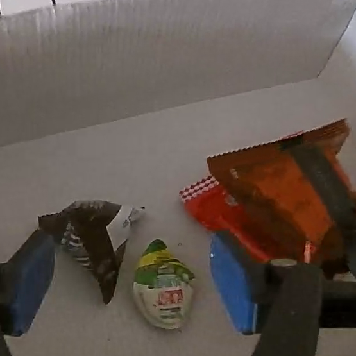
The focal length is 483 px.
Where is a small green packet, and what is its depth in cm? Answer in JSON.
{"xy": [164, 286], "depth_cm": 25.8}
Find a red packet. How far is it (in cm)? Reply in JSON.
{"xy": [195, 196], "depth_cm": 29.6}
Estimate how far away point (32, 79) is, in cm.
26.9
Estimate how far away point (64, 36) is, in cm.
25.3
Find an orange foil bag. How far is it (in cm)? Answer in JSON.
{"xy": [299, 196], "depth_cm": 22.9}
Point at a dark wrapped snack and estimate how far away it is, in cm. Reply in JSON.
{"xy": [89, 234], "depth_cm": 24.7}
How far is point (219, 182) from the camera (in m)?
0.271
